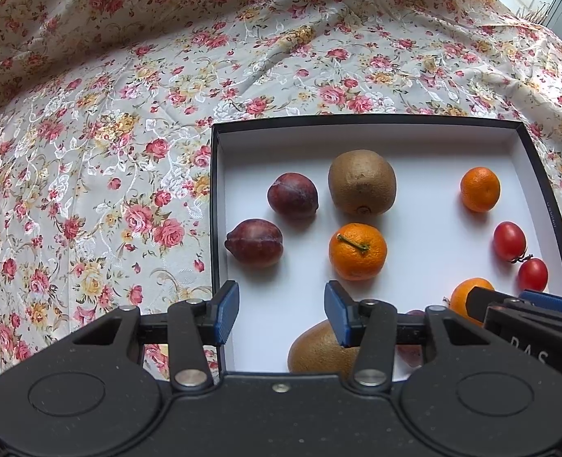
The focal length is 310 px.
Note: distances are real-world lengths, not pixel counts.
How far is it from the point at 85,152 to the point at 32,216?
95 mm

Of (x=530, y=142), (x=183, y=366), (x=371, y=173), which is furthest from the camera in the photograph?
(x=530, y=142)

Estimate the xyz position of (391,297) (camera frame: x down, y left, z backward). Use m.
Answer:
(0.055, -0.087, -0.227)

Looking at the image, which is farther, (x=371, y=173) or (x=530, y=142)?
(x=530, y=142)

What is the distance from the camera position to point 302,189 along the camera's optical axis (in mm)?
227

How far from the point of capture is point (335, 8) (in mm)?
337

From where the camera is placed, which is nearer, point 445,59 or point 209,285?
point 209,285

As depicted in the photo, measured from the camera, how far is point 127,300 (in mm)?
225

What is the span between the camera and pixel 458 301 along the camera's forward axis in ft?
0.666

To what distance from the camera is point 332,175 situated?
0.754 feet

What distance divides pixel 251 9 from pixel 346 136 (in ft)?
0.794

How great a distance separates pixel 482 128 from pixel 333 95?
0.164 m

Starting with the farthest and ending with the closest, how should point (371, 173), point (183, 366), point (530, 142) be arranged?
point (530, 142)
point (371, 173)
point (183, 366)

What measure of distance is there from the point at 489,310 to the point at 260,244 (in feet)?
0.498

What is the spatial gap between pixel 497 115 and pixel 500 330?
316mm

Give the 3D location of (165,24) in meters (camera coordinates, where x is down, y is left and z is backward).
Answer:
(-0.296, 0.170, -0.351)

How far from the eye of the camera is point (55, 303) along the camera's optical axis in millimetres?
220

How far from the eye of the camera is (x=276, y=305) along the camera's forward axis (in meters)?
0.227

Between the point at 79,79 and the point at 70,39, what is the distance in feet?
0.282

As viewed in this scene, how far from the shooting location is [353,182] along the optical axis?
213mm

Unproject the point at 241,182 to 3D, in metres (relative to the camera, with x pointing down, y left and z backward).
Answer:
(-0.039, 0.034, -0.260)

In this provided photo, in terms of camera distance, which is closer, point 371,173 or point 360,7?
point 371,173

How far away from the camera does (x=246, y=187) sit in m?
0.259
